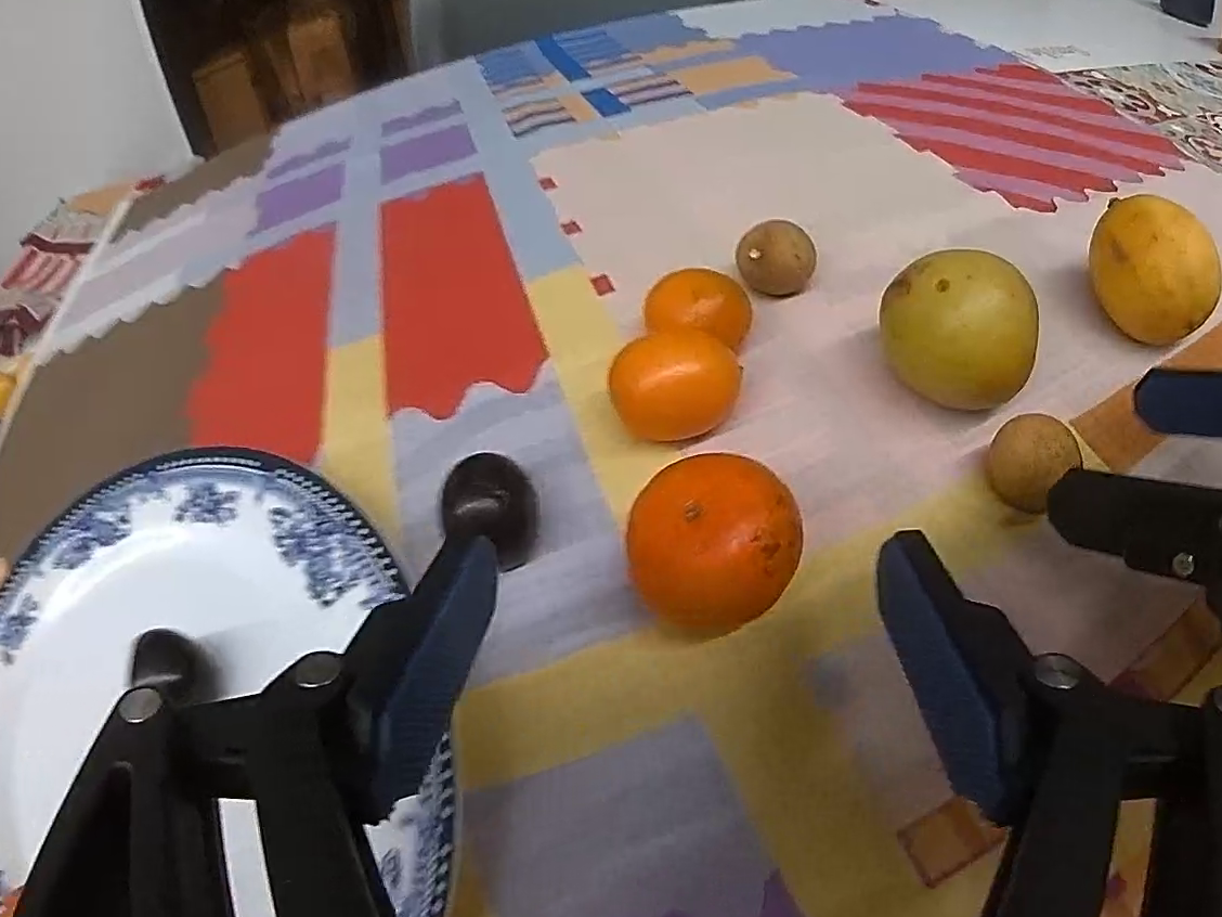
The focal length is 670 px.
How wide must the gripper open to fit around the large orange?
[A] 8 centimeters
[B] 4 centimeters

[B] 4 centimeters

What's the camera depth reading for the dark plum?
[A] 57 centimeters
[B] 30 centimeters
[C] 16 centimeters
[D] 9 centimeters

[C] 16 centimeters

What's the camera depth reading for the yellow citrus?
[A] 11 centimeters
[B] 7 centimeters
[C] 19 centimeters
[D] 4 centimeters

[C] 19 centimeters

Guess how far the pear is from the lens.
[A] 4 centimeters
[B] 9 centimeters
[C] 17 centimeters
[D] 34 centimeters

[C] 17 centimeters

